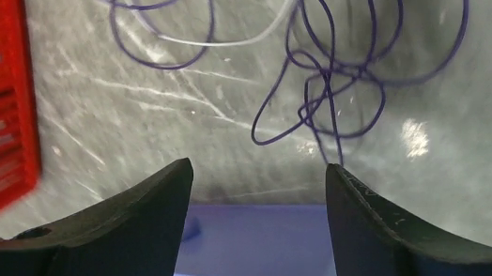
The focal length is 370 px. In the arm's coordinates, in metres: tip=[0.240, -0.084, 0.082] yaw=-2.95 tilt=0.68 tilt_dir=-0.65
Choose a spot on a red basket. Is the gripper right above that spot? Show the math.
Red basket: pixel (6, 134)
Where the gripper would land: (326, 115)
Offset right in the image ≈ -0.284 m
Offset up in the image ≈ -0.059 m
Image right, in the arm's axes = (cos(yaw), sin(yaw)) = (cos(-2.95), sin(-2.95)) = (-0.982, -0.190)
Image up, in the arm's axes = (-sin(yaw), cos(yaw)) = (0.190, -0.982)
Move = offset right × image right + offset up × image up = -0.284 × (-0.982, -0.190) + (-0.059) × (0.190, -0.982) = (0.268, 0.112) m
Goal = tip + move = (0.240, -0.084) + (0.268, 0.112) = (0.508, 0.028) m
Distance to move = √(0.268² + 0.112²) = 0.290 m
Lined up (within 0.02 m)? 0.290 ≥ 0.02, so no
